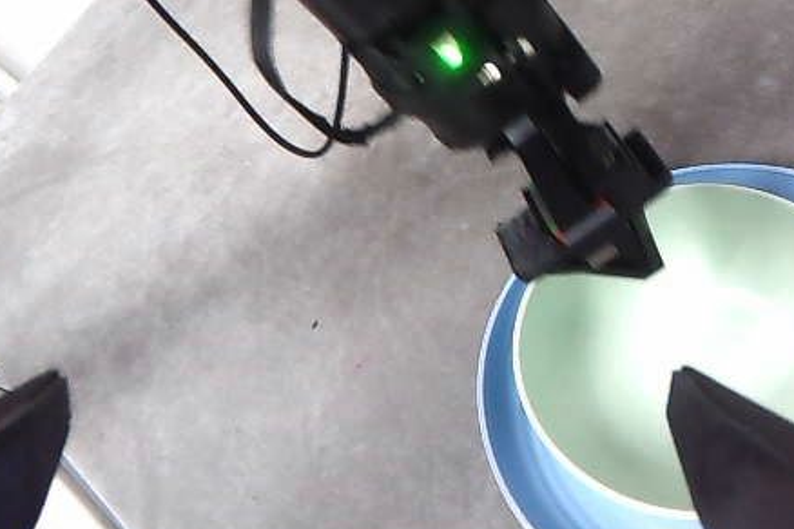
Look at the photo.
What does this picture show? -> A black robotic arm with a lit green light reaches over a grey surface toward a pale green bowl nested in a blue one, with dark gripper fingers at the photo's lower edges.
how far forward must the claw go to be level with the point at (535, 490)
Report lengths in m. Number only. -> 0.180
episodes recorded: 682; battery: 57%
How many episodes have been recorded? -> 682 episodes
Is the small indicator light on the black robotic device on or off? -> The indicator light is on.
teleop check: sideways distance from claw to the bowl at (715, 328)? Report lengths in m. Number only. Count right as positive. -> 0.155
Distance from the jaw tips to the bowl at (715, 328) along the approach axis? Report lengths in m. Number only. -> 0.218
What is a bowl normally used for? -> A bowl is normally used for holding or serving food.
